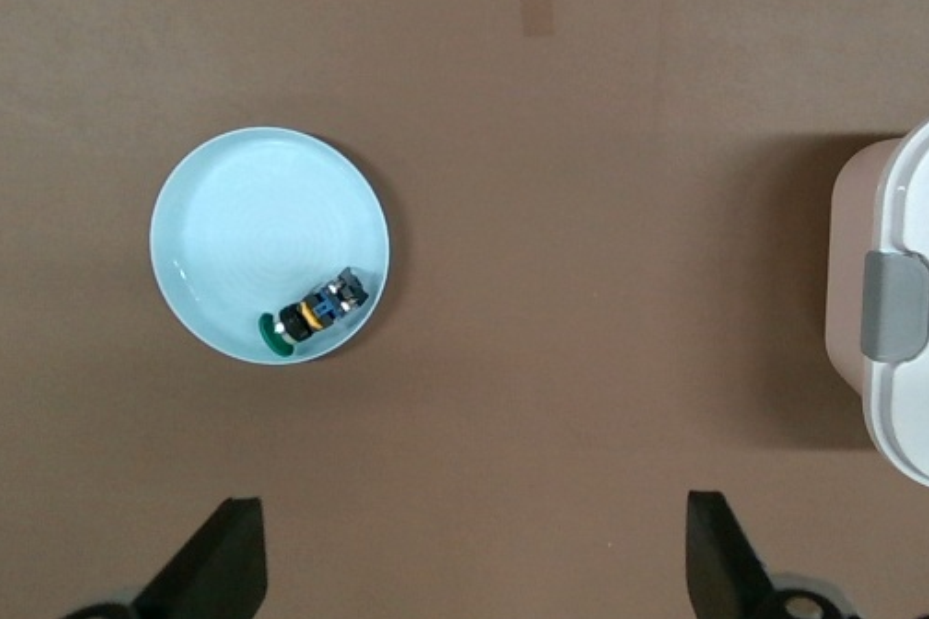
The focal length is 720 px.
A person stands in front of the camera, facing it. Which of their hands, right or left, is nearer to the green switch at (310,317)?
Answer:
right
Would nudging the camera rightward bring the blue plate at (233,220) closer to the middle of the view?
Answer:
no
